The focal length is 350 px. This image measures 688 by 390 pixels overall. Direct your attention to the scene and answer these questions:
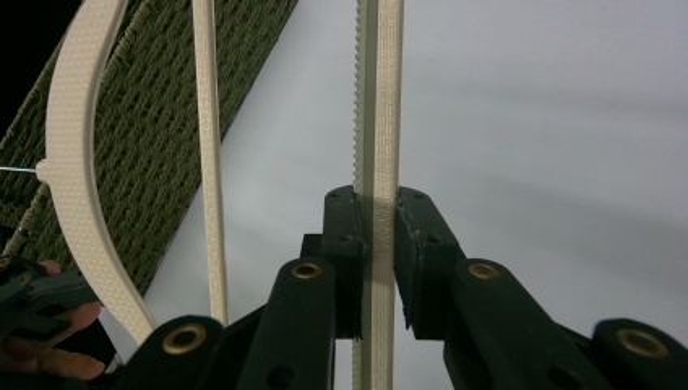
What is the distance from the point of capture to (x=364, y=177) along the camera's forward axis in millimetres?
94

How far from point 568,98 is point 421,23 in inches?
5.02

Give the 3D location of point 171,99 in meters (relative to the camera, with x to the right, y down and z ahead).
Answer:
(-0.159, -0.087, 0.323)

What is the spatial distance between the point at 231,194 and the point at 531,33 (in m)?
0.271

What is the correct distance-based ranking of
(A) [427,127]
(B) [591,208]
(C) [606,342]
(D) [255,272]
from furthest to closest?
1. (D) [255,272]
2. (A) [427,127]
3. (B) [591,208]
4. (C) [606,342]

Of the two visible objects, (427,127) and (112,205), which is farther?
(112,205)

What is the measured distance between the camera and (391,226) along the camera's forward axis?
0.094m

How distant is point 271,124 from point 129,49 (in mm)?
130

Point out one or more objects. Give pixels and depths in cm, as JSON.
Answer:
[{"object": "ribbed bar", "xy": [374, 106], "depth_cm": 9.0}]

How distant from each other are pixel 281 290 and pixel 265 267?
0.223 metres

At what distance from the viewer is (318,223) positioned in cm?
26.1

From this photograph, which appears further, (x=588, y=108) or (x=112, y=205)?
(x=112, y=205)

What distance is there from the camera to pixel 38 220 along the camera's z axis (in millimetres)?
277

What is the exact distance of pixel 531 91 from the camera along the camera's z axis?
0.201 meters

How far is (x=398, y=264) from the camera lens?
8.9cm

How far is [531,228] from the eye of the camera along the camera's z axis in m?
0.179

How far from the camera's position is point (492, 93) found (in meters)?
0.215

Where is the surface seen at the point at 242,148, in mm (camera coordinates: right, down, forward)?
(-100, -45, 350)
